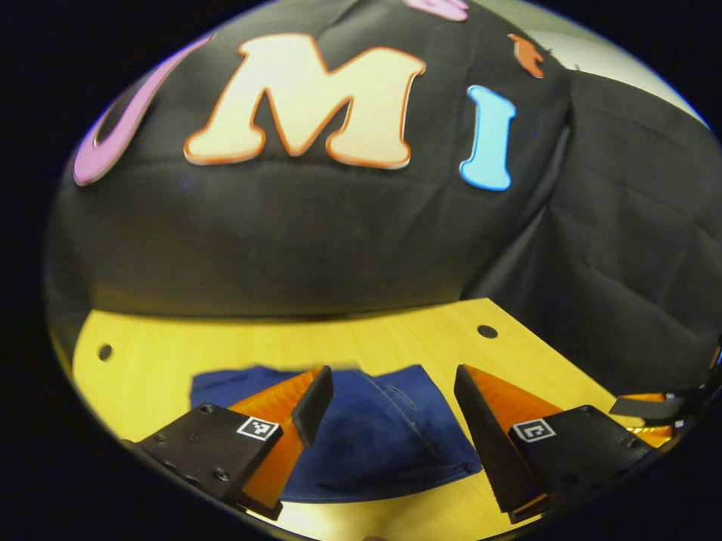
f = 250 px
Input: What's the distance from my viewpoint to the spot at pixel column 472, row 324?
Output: 459 millimetres
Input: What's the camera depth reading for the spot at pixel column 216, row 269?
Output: 323 millimetres
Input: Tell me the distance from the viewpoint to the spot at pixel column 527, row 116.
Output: 324 millimetres
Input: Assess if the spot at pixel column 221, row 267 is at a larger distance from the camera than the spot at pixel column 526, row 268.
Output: No
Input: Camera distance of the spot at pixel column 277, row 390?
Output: 112 millimetres
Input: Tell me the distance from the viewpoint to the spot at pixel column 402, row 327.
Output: 438 millimetres
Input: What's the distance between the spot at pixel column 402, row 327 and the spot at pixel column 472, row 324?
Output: 159 millimetres
